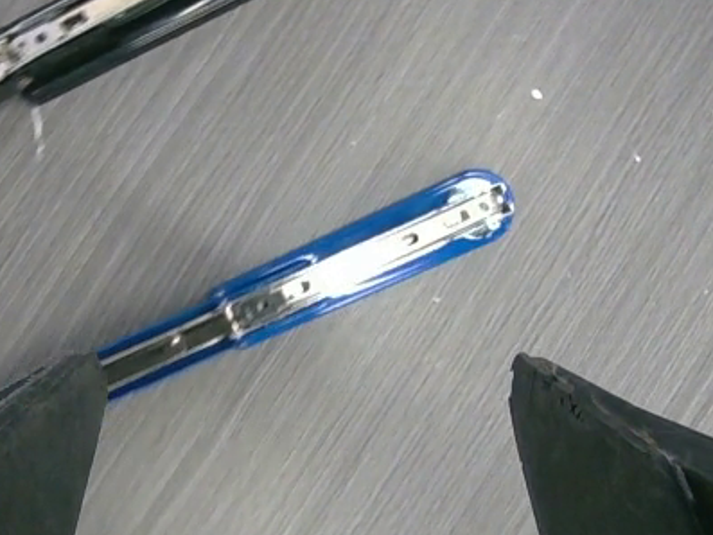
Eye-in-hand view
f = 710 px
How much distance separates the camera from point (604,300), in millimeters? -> 362
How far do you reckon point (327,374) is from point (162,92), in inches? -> 6.1
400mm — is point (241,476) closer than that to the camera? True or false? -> true
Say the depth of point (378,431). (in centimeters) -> 34.1
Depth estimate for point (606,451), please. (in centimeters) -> 10.2
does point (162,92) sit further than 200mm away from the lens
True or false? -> true
